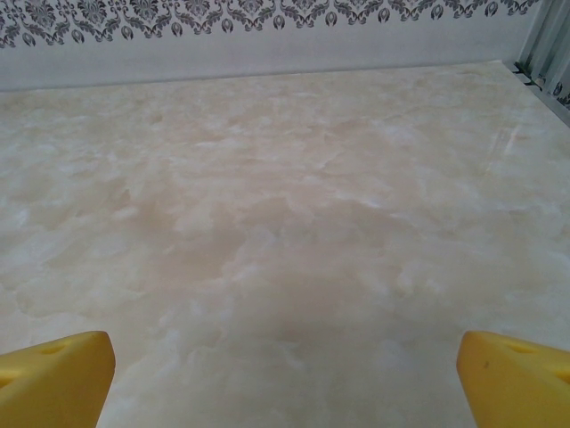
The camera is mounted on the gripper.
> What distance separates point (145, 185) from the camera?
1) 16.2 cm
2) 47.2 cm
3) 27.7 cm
3
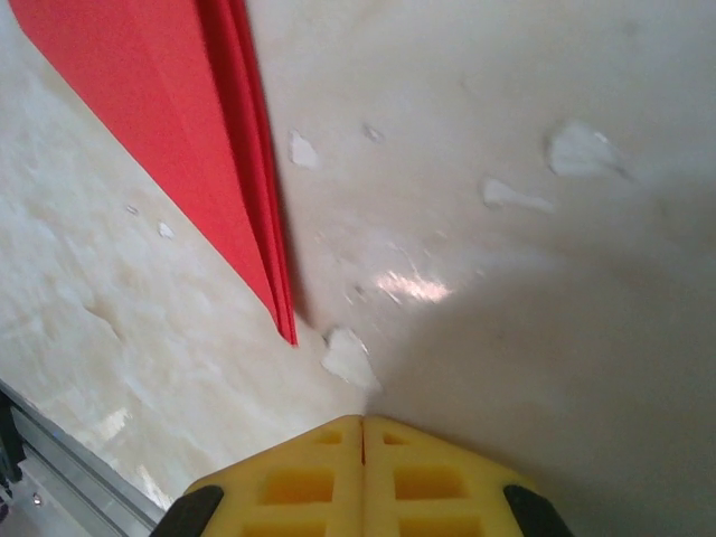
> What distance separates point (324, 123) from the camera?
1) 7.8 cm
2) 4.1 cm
1
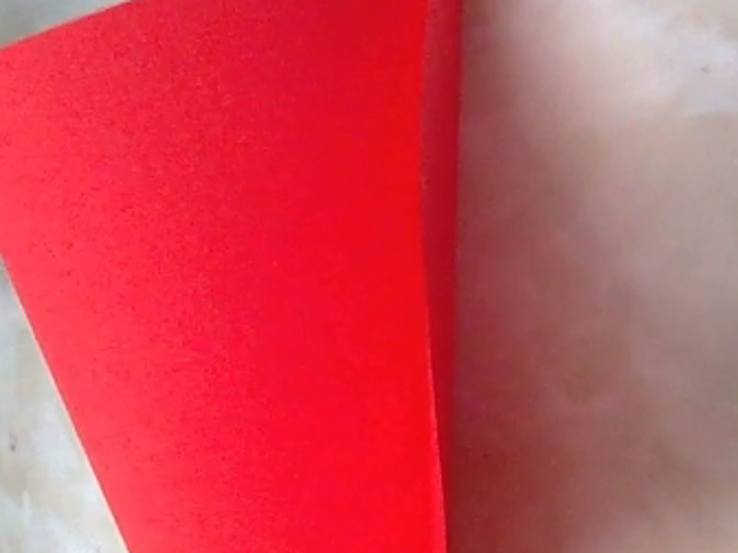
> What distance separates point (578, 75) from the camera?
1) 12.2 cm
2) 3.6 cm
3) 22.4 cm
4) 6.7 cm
1
